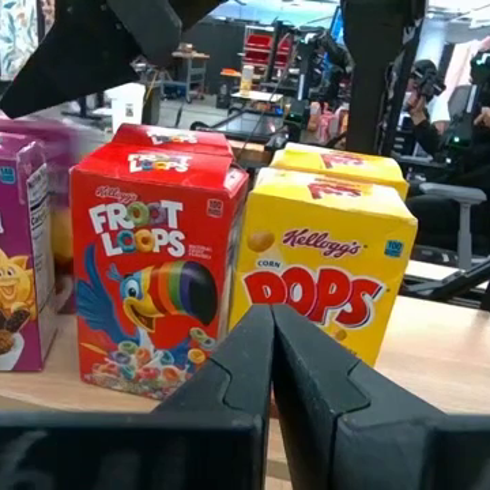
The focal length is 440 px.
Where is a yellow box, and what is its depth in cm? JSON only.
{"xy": [330, 226], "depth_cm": 18.9}
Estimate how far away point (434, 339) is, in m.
0.321
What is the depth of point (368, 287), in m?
0.197
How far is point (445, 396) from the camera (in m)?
0.264
